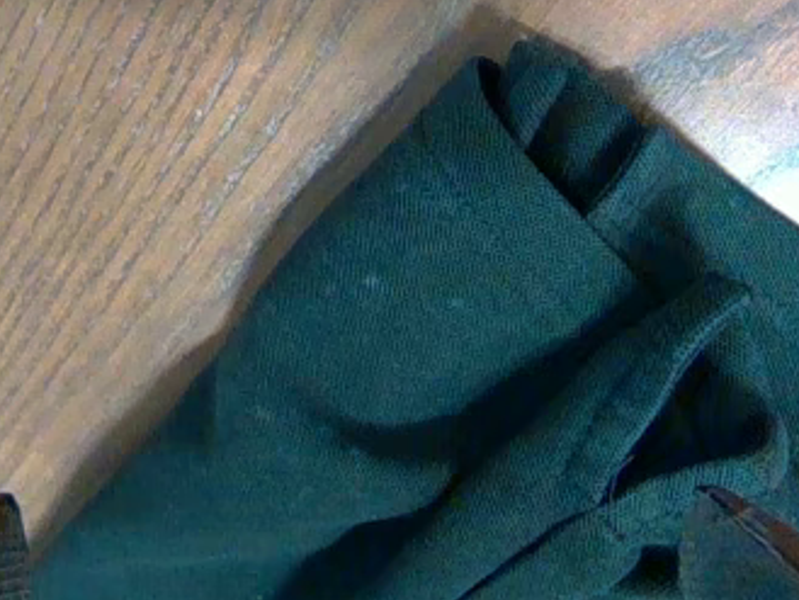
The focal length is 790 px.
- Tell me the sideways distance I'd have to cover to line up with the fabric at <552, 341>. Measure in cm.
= right 4.1
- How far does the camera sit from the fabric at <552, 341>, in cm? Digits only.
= 15.7
